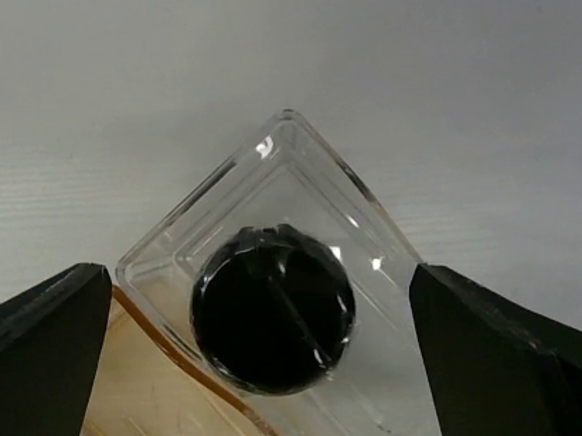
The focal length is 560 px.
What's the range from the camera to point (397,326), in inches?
Point (397,326) sits about 9.5 in away.

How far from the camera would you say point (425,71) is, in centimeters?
It's 24.2 cm away.

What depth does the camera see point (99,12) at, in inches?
The depth is 9.4 in.

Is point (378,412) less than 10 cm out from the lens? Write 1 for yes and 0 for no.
0

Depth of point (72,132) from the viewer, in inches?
The depth is 9.5 in.

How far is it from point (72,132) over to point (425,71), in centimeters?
Looks like 15.6 cm.

